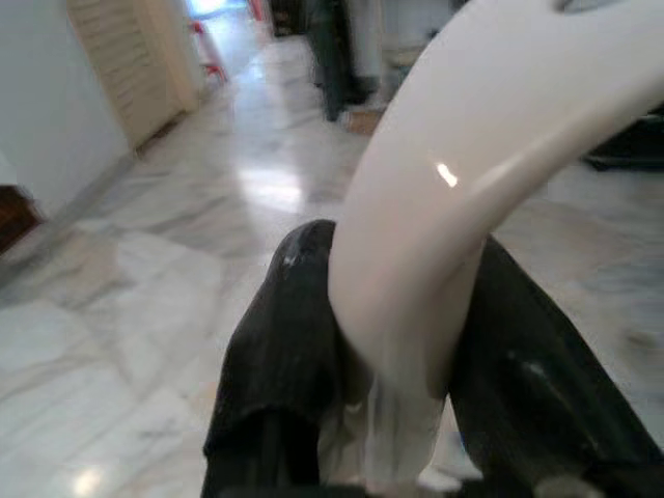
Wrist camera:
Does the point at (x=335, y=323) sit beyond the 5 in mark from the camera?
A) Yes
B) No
B

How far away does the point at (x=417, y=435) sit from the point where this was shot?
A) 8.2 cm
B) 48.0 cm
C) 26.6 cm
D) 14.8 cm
A

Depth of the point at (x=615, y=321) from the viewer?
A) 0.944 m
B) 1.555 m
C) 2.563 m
A

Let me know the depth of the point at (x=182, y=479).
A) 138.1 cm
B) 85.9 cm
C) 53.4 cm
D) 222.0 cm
B

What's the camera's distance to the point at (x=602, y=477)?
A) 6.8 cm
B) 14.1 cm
A

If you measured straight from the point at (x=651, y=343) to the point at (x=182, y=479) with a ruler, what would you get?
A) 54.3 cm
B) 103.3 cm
B

